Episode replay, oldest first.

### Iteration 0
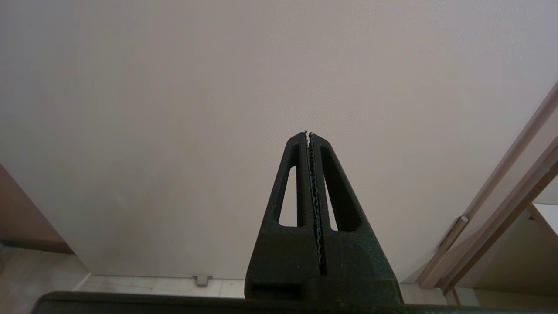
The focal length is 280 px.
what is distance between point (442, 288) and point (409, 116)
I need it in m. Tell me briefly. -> Approximately 0.643 m.

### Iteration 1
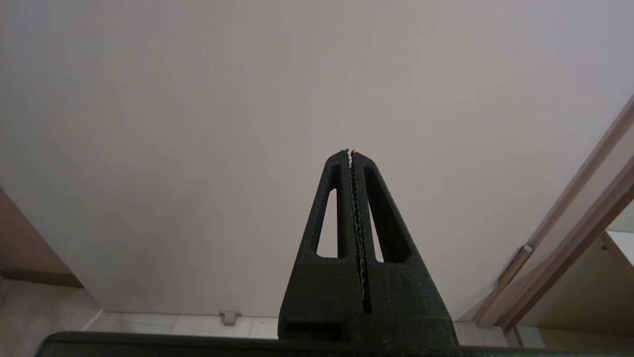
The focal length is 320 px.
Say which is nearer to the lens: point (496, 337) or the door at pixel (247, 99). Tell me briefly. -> Going with the door at pixel (247, 99).
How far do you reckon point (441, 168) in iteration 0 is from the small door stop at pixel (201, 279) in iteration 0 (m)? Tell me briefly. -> Best guess: 0.682 m.

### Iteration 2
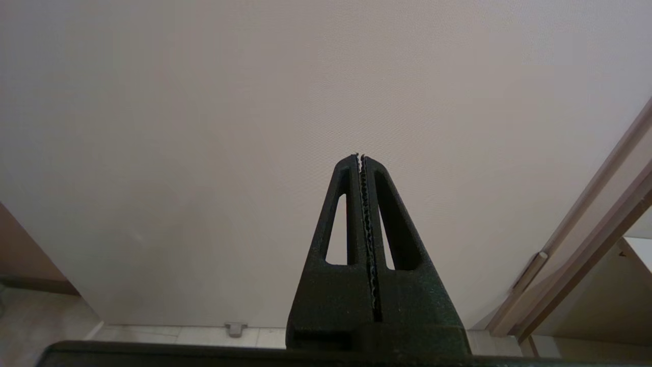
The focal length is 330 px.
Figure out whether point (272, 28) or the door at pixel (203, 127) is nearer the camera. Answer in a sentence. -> Point (272, 28) is nearer the lens.
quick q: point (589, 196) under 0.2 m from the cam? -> no

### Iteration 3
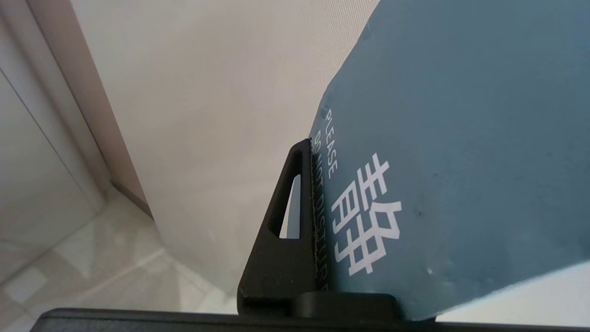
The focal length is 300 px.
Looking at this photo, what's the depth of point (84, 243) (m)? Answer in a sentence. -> I'd estimate 0.955 m.
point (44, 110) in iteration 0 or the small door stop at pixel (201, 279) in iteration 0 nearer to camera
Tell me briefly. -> Point (44, 110) in iteration 0.
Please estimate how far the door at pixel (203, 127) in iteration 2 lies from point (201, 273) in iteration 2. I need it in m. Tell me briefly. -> About 0.346 m apart.
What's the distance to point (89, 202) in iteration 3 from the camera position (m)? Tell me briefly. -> Somewhere near 0.950 m.
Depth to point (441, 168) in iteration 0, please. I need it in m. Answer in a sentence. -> Its depth is about 0.472 m.
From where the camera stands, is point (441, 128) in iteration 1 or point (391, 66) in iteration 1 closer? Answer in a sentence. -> Point (391, 66) in iteration 1 is in front.
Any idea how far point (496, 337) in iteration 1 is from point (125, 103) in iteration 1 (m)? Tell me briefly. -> Looks like 0.905 m.
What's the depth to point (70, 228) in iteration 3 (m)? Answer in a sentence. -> It's 0.946 m away.
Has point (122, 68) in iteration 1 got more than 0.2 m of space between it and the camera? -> yes
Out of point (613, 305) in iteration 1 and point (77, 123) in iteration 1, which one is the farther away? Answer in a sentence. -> Point (613, 305) in iteration 1 sits farther back.
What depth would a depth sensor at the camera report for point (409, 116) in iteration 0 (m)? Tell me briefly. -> About 0.400 m from the camera.
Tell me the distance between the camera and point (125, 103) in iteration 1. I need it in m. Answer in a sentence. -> Point (125, 103) in iteration 1 sits about 0.380 m away.
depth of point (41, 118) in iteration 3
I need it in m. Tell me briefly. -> Approximately 0.665 m.
